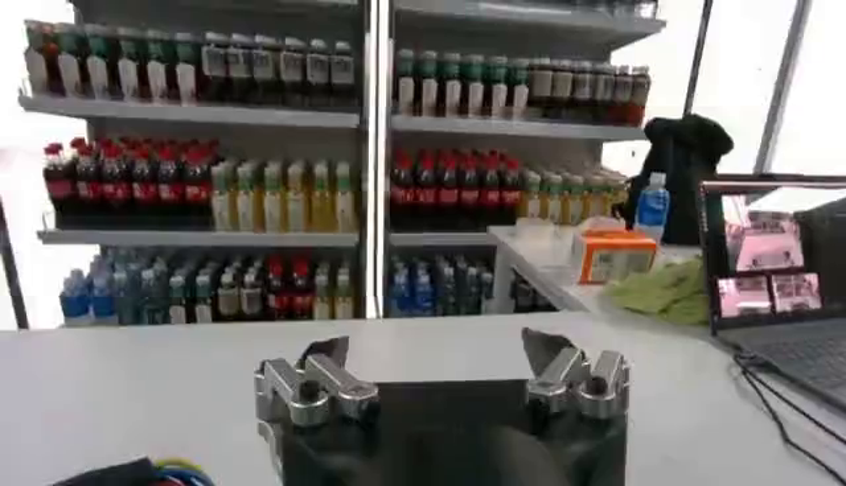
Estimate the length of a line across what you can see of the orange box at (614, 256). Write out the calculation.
Real size ≈ 15.6 cm
Edge pixels: (571, 256), (653, 256)
Apparent size = 653 - 571 = 82 px
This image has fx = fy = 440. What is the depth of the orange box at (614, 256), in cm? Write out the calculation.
Distance = focal length · real size / apparent size = 440 · 15.6 / 82 = 83.7 cm
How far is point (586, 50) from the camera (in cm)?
170.2
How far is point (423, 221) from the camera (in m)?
1.439
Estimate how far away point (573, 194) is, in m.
1.480
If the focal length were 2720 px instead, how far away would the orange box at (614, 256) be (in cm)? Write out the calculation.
Distance = focal length · real size / apparent size = 2720 · 15.6 / 82 = 517.5 cm
